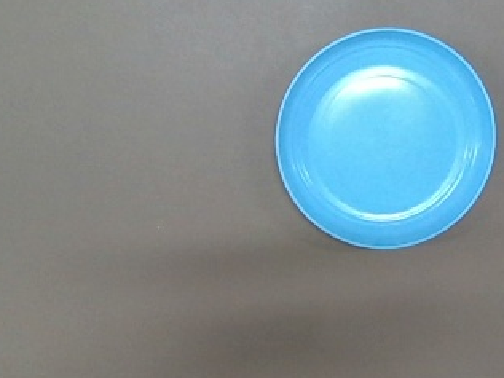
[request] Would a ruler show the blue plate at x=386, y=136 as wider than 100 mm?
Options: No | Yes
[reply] Yes
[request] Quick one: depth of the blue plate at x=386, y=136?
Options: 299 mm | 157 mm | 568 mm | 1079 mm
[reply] 568 mm
